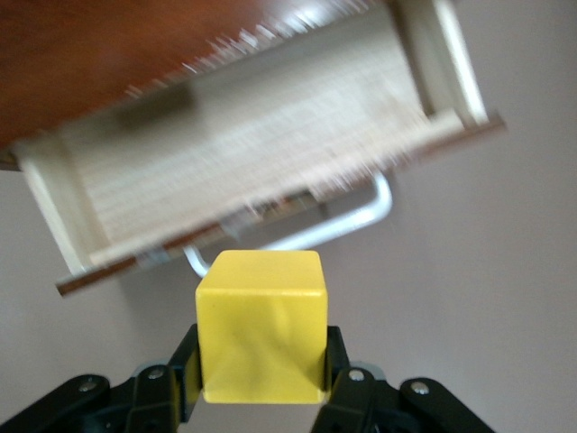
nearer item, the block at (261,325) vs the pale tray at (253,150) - the block
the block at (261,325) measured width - 5.0 cm
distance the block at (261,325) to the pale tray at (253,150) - 19.2 cm
